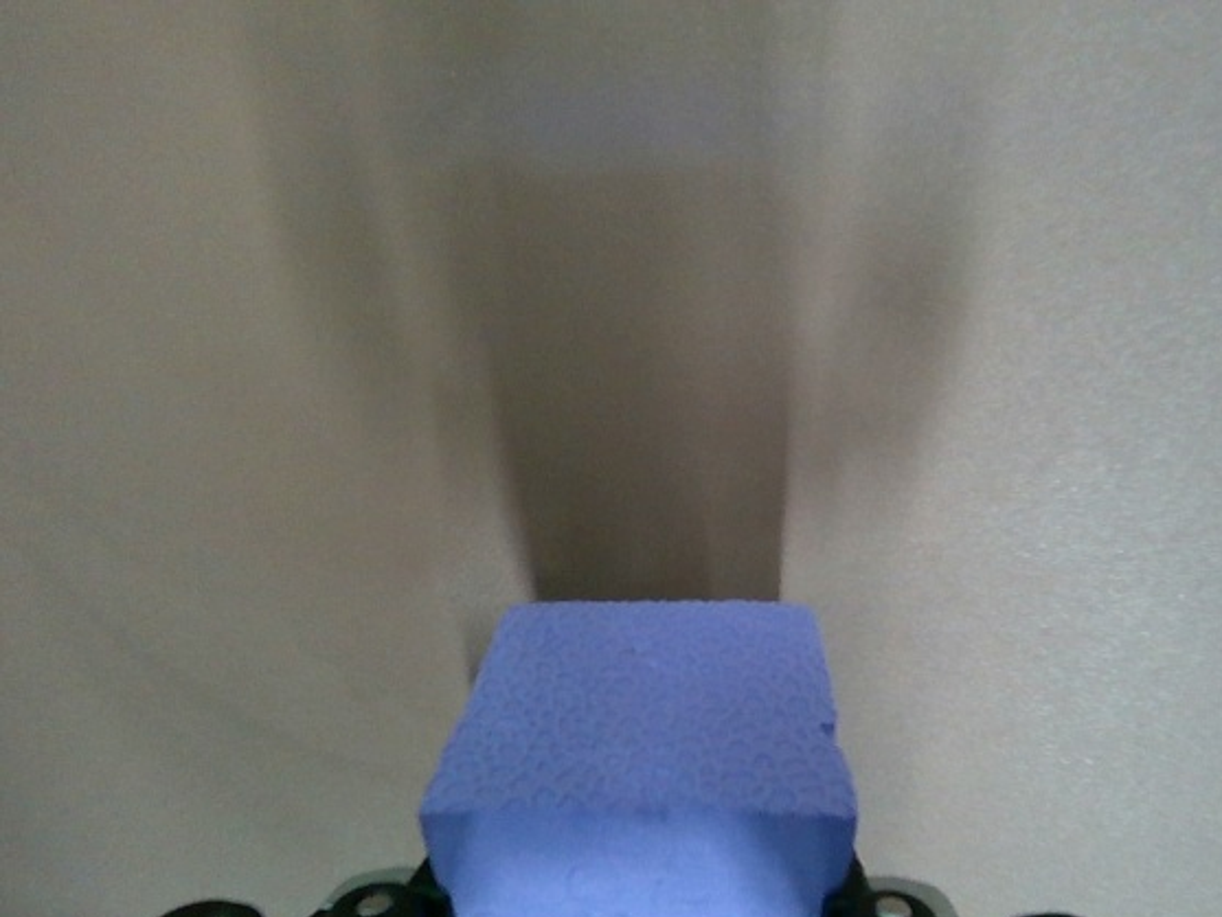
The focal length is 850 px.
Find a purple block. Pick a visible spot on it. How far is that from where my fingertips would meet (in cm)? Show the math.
Where the fingertips would meet: pixel (655, 857), depth ≈ 16.4 cm
Purple block: pixel (641, 810), depth ≈ 11.3 cm
Forward = object depth - fingertip depth = 11.3 - 16.4 = -5.1 cm
Right of the fingertips ≈ 0.1 cm
Down from the fingertips ≈ -2.6 cm
Distance = sqrt(forward^2 + right^2 + down^2) = sqrt((-5.1)^2 + 0.1^2 + (-2.6)^2) = 5.7 cm
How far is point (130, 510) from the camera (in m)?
0.234
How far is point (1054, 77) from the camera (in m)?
0.147
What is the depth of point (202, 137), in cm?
18.5
